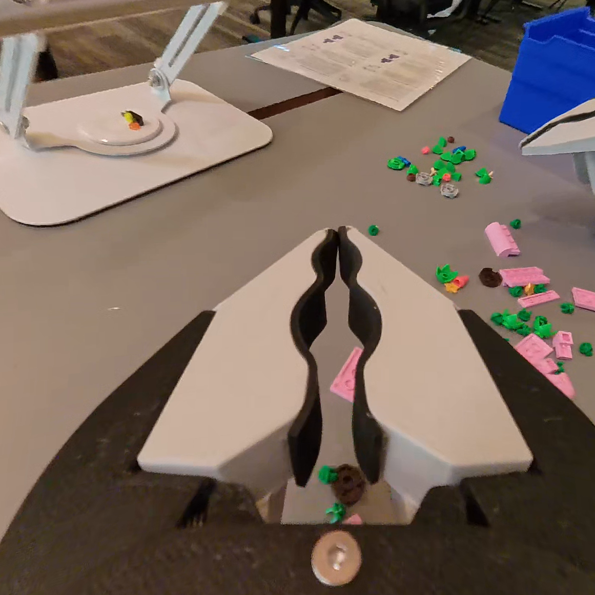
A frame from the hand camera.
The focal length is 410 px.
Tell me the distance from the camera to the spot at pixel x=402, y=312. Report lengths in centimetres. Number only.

9.4

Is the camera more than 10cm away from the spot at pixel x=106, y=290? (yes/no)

Yes

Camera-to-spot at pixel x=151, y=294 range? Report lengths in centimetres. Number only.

26.2

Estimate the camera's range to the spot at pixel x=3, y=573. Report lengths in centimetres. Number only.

5.9

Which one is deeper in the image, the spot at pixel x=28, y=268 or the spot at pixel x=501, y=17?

spot at pixel x=501, y=17

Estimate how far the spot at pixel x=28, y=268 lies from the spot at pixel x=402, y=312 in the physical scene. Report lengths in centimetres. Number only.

25.7

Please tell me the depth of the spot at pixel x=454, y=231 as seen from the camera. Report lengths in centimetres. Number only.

32.0

